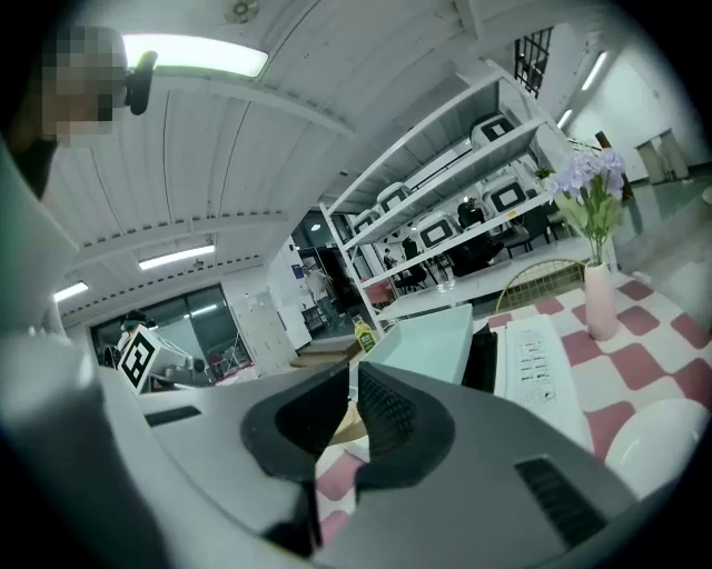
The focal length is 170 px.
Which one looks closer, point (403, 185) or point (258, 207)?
point (403, 185)

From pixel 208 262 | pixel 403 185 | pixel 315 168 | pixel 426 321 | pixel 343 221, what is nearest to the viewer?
pixel 426 321

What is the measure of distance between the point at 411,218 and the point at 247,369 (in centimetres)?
401.4

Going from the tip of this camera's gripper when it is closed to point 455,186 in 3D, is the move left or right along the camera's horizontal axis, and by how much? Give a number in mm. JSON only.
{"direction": "right", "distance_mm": 841}

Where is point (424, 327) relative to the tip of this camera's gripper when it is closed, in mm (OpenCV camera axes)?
(142, 35, 198)

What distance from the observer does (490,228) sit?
85.0cm

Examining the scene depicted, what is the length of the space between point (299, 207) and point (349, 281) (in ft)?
12.063

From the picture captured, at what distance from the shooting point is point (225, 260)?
3.472 m

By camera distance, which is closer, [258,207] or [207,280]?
[258,207]

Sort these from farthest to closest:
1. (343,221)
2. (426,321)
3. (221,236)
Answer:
(343,221), (221,236), (426,321)

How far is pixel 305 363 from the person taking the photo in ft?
9.969

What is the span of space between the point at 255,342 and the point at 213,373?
1365 millimetres

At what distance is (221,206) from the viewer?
1.973m

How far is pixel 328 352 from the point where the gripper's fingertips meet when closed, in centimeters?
295.0

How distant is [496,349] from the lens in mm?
197

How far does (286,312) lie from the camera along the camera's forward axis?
158.29 inches

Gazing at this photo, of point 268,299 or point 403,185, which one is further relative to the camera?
point 268,299

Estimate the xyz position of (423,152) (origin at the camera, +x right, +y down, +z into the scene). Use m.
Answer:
(0.616, -1.148, 1.220)

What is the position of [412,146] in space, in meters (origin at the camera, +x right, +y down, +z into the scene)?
(0.461, -1.078, 1.085)

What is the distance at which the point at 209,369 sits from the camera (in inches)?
112.91

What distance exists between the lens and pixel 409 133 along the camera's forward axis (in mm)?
954

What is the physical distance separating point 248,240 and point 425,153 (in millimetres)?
3586

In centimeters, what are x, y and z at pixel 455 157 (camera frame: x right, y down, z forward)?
(382.4, -469.6, 491.6)

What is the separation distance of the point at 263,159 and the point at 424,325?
243.5 cm

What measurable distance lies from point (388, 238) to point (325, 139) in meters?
1.552

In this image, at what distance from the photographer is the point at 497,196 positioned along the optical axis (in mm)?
856

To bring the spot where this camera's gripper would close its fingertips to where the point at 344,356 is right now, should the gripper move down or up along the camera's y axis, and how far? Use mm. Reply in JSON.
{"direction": "down", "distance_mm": 1111}
